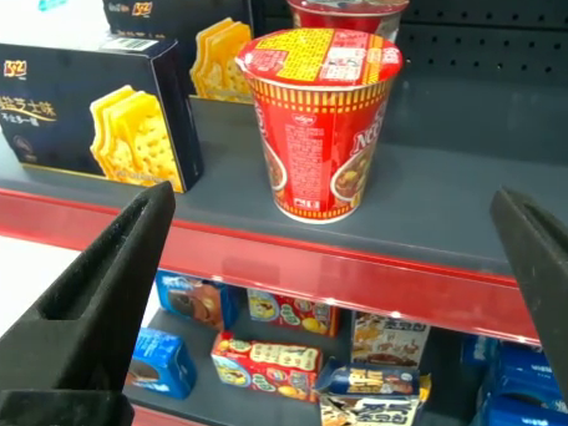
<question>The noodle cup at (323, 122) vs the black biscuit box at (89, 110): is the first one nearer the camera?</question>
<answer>yes</answer>
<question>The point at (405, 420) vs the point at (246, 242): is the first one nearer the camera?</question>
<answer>no</answer>
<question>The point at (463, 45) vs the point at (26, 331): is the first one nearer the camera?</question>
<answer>no</answer>
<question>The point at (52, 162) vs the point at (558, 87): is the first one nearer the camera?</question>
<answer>yes</answer>
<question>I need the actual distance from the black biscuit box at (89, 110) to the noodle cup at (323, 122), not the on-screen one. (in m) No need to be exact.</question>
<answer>0.17 meters</answer>
